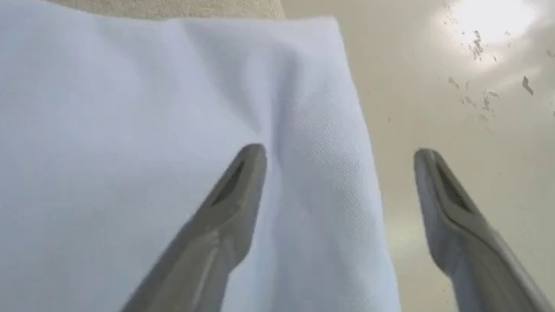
Give the depth of the point at (270, 76) relative to the camera.
0.171 m
The point at (86, 118) and the point at (201, 61): which one is nearer to the camera?
the point at (86, 118)
How far away does the point at (70, 82) sit from the point where this was shot?
0.148 m
i need the depth for the point at (194, 34)
0.173 m
